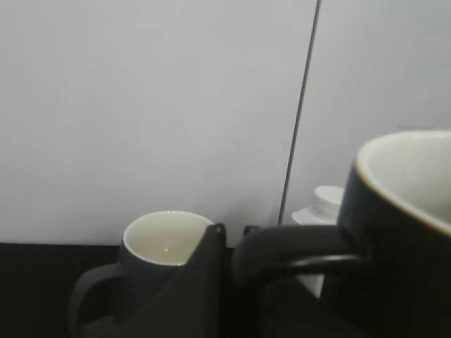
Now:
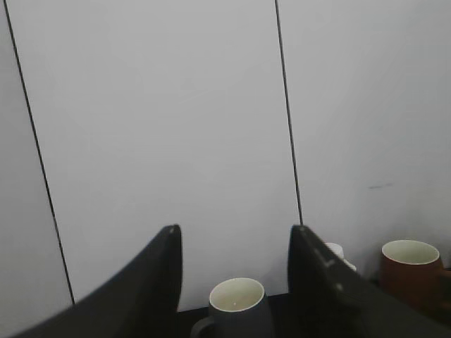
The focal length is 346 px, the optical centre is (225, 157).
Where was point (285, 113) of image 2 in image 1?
out of view
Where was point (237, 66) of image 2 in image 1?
out of view
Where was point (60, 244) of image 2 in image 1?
out of view
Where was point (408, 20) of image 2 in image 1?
out of view
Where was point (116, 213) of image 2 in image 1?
out of view
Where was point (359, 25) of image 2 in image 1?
out of view
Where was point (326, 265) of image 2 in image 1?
on the gripper
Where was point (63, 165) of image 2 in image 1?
out of view
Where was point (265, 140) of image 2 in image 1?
out of view
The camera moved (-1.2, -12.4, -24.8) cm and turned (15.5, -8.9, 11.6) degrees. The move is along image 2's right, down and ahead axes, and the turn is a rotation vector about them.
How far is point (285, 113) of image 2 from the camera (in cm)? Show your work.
Match in image 1: out of view, so can't triangulate
Depth ~ 52.7 cm
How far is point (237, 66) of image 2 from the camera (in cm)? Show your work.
Match in image 1: out of view, so can't triangulate
Depth ~ 50.6 cm
